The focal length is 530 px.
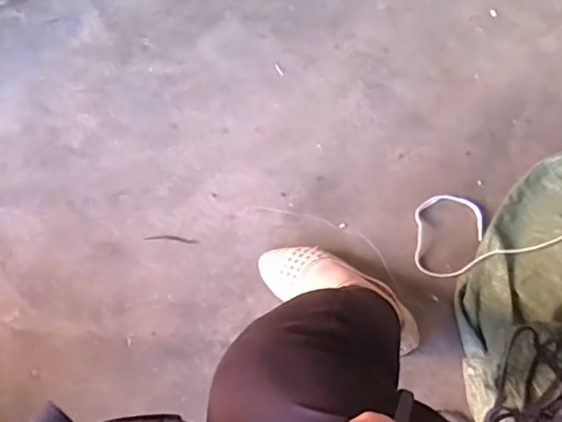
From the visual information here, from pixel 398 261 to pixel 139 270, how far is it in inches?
15.50

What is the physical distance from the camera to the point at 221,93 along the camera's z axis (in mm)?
960

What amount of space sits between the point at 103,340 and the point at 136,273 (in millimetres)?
107

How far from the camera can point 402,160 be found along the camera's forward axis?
0.88m

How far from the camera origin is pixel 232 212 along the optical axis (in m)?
0.85

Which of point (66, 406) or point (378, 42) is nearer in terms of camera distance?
point (66, 406)

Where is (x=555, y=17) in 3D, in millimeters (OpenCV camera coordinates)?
(523, -367, 999)

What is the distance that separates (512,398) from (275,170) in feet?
1.56

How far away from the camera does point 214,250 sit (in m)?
0.83

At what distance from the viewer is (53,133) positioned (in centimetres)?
94.6

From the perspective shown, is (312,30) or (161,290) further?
(312,30)

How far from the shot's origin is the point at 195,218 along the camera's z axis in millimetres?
857

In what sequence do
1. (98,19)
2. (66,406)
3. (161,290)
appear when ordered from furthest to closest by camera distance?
1. (98,19)
2. (161,290)
3. (66,406)

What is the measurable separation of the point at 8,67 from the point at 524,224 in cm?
95.3

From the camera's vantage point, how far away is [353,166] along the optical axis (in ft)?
2.88

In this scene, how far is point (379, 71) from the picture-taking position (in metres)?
0.96

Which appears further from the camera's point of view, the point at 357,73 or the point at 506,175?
the point at 357,73

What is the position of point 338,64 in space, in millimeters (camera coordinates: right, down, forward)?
(105, -266, 968)

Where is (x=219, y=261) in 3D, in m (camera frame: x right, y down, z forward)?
(-0.093, 0.077, 0.817)

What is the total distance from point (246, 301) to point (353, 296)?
0.34 metres

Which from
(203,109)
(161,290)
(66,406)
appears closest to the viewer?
(66,406)

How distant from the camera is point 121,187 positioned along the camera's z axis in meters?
0.89

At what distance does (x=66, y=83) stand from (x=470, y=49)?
74.1 centimetres
